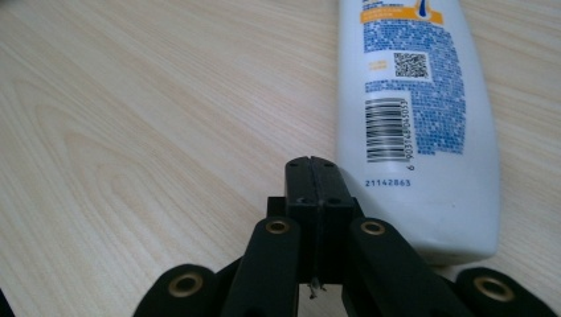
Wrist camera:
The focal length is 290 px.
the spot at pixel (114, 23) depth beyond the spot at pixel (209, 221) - 3.4 inches
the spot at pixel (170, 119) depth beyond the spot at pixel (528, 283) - 2.6 inches
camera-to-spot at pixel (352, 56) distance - 5.1 inches
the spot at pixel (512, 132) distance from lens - 5.0 inches
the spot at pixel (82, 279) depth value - 5.3 inches
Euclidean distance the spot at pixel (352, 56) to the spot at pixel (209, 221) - 4.0 inches
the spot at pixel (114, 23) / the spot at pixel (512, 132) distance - 10.6 inches
